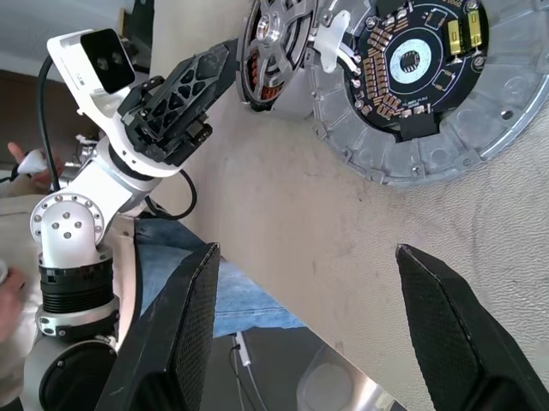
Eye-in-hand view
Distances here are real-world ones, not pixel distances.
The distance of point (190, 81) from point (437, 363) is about 21 cm.
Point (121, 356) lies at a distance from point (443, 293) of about 7 cm.
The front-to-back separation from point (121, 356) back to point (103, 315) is 24 cm.
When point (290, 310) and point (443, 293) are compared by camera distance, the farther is point (290, 310).
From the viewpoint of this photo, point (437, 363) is 8 cm away.
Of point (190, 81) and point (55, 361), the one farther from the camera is point (55, 361).
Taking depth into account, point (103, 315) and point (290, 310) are 18 cm apart.
